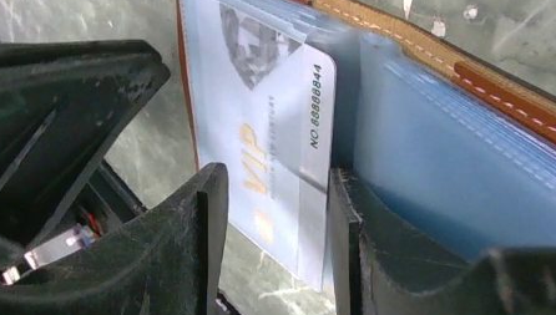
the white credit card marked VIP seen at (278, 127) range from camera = 0.149m.
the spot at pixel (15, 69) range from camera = 0.173m.
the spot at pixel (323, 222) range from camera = 0.154m.
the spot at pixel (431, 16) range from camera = 0.110m.
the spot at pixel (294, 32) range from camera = 0.128m.
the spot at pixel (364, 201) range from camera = 0.114m.
